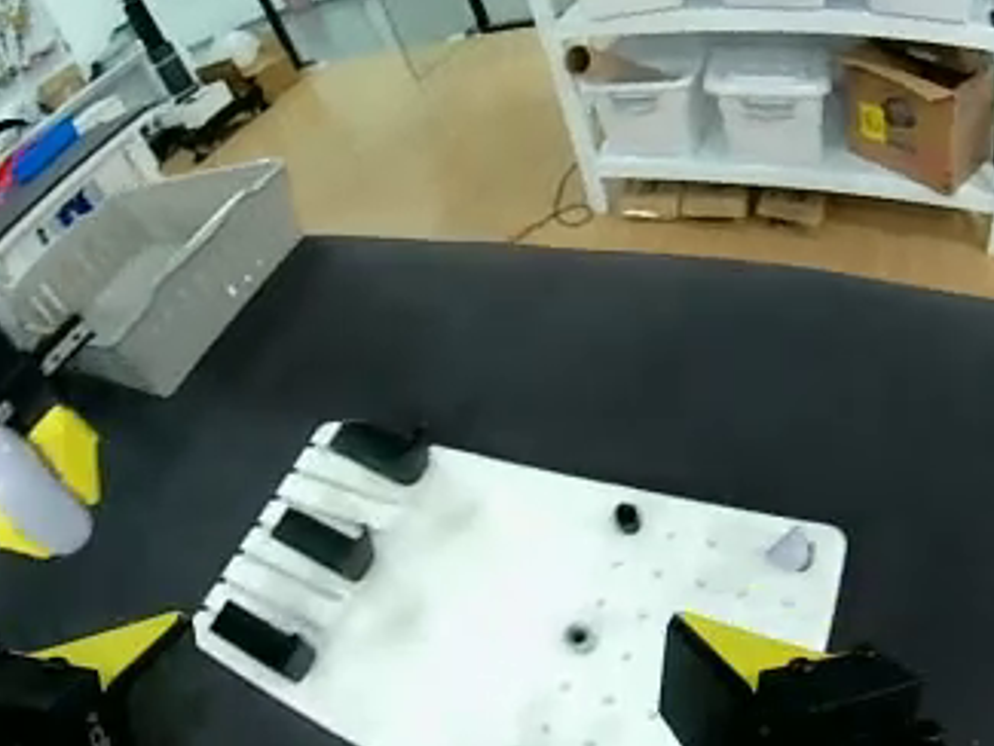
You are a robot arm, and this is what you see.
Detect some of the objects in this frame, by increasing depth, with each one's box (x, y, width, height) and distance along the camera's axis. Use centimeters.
1. gray plastic crate: [12, 159, 288, 238], 67.6 cm
2. white plastic storage bin: [703, 46, 129, 122], 124.9 cm
3. cardboard box: [755, 190, 74, 39], 145.1 cm
4. white plastic storage bin: [581, 43, 122, 113], 146.7 cm
5. cardboard box: [679, 183, 73, 37], 160.6 cm
6. cardboard box: [615, 180, 67, 40], 171.1 cm

